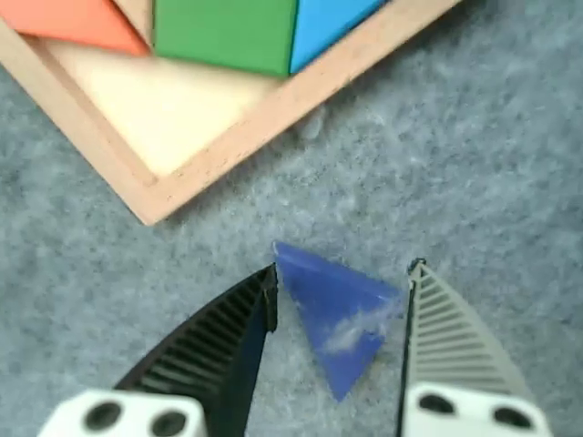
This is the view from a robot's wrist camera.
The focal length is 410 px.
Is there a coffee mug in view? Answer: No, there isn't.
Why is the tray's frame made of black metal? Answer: It isn't; it looks like light wood.
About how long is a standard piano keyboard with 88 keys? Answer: It is roughly 1.2 metres long.
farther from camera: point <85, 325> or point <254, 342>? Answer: Point <85, 325> sits farther back.
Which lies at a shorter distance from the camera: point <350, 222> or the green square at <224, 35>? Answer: The green square at <224, 35> is nearer.
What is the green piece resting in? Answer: The wooden tray.
